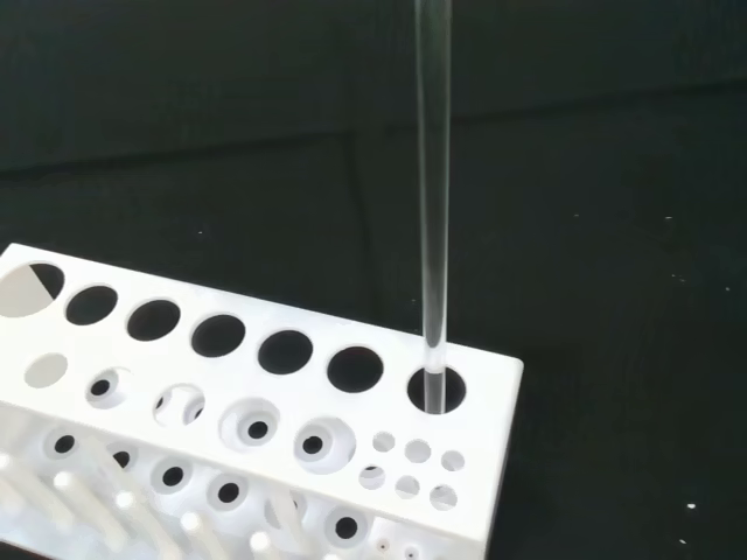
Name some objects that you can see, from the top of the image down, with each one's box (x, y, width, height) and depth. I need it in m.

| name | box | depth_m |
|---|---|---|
| clear glass rod | [414, 0, 38, 414] | 0.161 |
| white test tube rack | [0, 245, 523, 315] | 0.260 |

